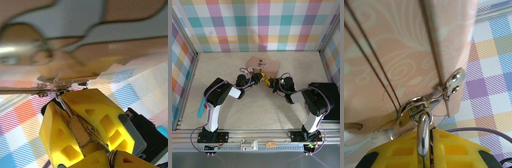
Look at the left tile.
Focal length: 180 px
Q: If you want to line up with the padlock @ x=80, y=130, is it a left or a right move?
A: Left
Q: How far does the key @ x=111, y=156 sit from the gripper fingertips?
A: 0.5 inches
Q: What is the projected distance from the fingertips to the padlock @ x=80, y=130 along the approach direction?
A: 0.5 inches
